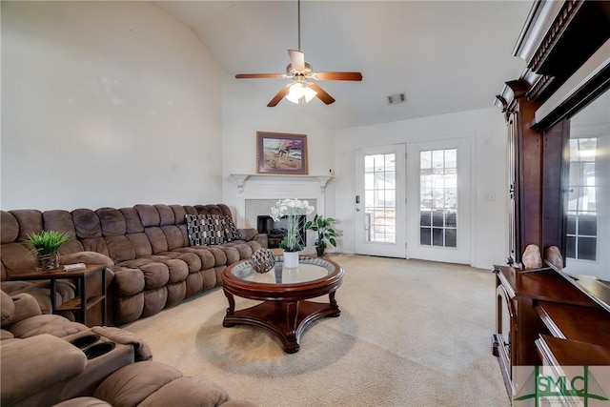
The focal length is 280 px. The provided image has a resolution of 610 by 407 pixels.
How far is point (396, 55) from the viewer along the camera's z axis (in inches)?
136

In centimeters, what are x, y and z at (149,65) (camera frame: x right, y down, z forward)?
(-199, -177, 359)

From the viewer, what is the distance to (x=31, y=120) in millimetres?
2590

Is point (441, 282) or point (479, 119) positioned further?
point (479, 119)

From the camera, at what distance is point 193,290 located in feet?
9.53

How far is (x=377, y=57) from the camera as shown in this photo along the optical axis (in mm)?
3529

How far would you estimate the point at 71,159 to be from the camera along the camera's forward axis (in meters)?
2.86

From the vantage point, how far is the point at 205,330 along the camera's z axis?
7.43 ft

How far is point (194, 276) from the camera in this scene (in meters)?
2.92

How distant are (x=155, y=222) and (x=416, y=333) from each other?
300cm

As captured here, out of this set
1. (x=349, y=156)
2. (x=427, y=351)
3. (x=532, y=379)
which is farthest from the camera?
(x=349, y=156)

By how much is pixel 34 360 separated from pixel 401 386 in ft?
5.36

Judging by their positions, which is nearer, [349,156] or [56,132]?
[56,132]

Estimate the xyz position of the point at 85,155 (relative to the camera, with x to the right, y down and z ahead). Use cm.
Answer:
(-233, -50, 297)

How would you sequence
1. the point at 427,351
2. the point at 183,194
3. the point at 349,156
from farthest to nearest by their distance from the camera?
the point at 349,156, the point at 183,194, the point at 427,351

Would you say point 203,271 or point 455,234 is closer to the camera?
point 203,271

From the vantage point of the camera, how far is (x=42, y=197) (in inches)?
106

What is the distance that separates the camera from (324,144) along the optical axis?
17.2 ft

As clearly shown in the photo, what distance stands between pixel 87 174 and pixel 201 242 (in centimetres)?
143

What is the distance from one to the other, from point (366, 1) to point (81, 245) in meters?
3.66

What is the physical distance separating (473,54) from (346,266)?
316cm

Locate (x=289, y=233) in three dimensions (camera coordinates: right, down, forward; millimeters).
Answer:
(-140, 264, 2506)

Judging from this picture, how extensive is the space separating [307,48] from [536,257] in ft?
10.8
